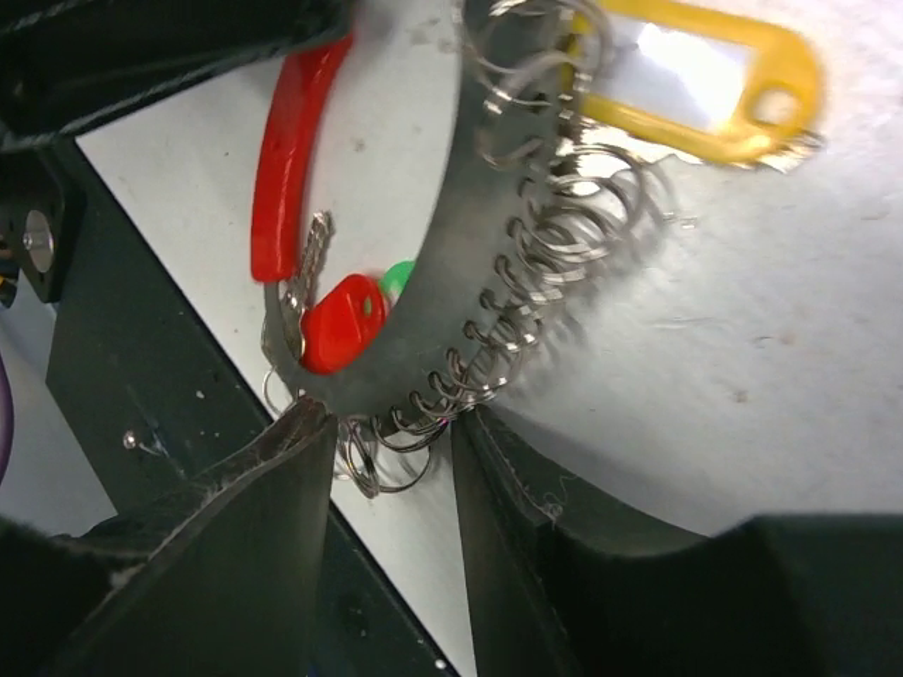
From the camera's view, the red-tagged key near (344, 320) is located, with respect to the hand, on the left.
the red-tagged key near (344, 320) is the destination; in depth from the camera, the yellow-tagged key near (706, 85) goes farther
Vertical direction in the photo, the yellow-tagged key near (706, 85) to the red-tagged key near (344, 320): down.
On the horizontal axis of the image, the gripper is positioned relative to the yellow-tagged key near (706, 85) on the left.
